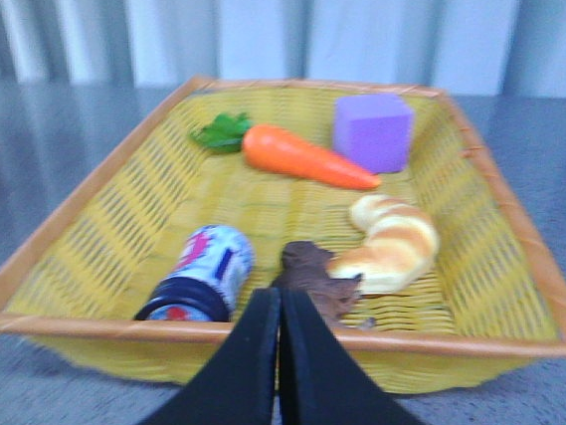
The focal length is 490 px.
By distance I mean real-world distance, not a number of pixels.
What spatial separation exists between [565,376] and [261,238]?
8.77 inches

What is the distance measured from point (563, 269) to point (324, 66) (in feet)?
1.431

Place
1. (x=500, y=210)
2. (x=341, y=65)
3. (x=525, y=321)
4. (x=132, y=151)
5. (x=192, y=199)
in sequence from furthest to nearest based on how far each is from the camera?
(x=341, y=65) → (x=192, y=199) → (x=132, y=151) → (x=500, y=210) → (x=525, y=321)

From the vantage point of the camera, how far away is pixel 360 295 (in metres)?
0.320

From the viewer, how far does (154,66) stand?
2.399 ft

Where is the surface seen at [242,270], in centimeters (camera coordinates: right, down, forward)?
(-2.6, 3.6, 30.8)

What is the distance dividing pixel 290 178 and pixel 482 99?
0.368 metres

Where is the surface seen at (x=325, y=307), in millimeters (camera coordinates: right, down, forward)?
(25, 56, 290)

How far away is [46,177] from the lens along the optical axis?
48.9 centimetres

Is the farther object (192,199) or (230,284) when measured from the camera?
(192,199)

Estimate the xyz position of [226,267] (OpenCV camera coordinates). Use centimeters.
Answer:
(-3.4, 3.3, 29.2)

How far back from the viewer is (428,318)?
1.024 ft

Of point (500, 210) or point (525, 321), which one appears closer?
point (525, 321)

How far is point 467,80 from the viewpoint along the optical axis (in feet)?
2.299

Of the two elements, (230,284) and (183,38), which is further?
(183,38)

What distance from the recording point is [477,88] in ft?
2.319

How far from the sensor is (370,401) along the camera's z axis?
70 mm

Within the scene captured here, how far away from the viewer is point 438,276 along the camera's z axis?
0.348 m

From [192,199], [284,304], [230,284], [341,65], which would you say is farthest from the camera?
[341,65]

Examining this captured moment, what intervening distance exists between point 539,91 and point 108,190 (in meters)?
0.623

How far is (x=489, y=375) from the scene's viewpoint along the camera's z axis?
0.249 m

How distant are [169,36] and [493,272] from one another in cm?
58.2

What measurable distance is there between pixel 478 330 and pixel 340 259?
9.2 cm
